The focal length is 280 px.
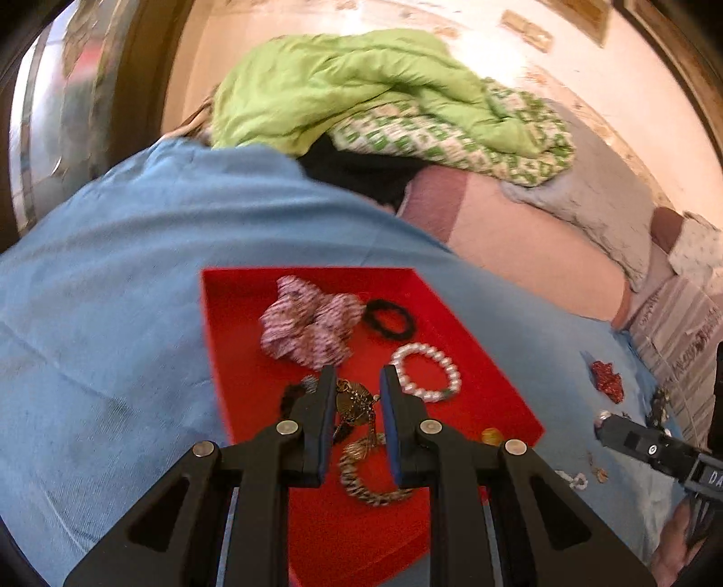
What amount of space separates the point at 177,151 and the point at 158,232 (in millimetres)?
281

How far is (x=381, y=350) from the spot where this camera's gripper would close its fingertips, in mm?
121

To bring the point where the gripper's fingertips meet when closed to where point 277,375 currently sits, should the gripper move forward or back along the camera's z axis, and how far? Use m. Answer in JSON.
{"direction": "forward", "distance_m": 0.060}

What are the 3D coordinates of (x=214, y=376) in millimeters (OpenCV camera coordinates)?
(-81, 42, 137)

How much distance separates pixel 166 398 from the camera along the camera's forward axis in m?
0.142

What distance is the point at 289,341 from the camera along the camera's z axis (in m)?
0.186

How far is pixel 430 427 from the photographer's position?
78 millimetres

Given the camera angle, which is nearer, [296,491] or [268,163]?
[296,491]

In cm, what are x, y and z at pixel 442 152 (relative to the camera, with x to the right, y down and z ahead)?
(16.5, -29.8, 47.8)

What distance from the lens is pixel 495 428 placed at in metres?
0.221

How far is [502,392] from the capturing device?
0.768 ft

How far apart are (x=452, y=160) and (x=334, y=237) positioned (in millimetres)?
321

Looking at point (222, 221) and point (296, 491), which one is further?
point (222, 221)

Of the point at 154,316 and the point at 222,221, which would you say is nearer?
the point at 154,316

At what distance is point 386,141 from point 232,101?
0.335m

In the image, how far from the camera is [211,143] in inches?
18.29

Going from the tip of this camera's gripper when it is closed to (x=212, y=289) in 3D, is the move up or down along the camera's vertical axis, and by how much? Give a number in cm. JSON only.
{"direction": "up", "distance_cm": 4.5}

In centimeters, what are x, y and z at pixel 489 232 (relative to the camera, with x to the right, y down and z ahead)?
(27.6, -14.8, 53.2)

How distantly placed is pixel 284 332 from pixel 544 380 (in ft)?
1.118

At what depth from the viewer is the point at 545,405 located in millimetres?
271

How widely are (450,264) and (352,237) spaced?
194 millimetres

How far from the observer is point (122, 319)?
16.2cm

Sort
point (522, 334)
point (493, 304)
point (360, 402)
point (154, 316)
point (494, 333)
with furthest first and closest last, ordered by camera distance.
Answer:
point (493, 304) → point (522, 334) → point (494, 333) → point (154, 316) → point (360, 402)

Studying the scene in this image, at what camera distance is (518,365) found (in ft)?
1.031

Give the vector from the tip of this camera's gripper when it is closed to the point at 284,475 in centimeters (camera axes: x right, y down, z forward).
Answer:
(-2.1, 1.4, -6.5)

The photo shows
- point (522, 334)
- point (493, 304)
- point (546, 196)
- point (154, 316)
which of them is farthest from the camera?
point (546, 196)
